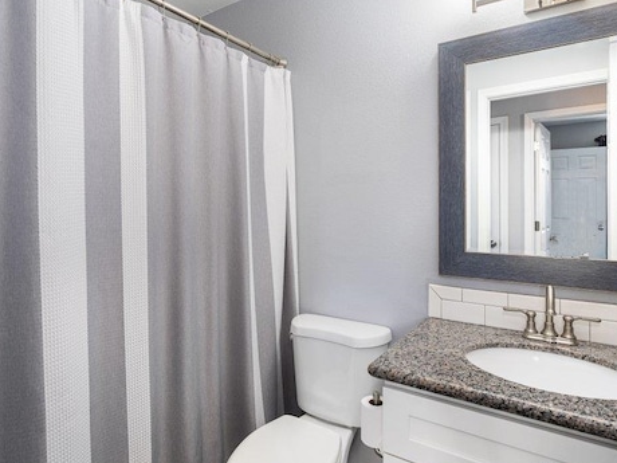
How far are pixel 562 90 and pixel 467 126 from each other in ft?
0.97

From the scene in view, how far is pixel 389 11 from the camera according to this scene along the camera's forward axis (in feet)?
5.06

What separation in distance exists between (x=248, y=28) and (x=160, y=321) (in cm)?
150

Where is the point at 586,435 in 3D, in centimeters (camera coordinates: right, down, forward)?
(58, 42, 87)

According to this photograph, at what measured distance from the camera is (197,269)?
1404mm

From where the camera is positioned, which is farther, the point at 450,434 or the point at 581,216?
the point at 581,216

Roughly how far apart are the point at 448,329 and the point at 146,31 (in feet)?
4.61

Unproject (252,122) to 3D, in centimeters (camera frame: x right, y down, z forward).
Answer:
(-24, -46, 163)

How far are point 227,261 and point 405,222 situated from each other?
720mm

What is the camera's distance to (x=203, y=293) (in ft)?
4.69

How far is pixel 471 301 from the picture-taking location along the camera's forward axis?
1.46 meters

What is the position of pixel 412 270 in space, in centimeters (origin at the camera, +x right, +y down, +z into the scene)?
(41, 15, 158)

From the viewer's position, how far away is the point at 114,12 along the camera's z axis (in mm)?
1119

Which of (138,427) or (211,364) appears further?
(211,364)

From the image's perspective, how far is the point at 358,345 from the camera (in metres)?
1.52

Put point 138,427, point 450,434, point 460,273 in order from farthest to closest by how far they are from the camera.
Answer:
point 460,273 > point 138,427 > point 450,434

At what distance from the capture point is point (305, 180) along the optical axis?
182cm

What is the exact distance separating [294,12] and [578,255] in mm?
1518

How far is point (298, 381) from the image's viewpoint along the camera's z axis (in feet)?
5.53

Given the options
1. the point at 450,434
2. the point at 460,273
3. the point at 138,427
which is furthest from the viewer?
the point at 460,273

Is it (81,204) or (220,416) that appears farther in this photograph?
(220,416)

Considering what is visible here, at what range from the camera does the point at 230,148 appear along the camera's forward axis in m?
1.52

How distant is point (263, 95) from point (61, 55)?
825mm
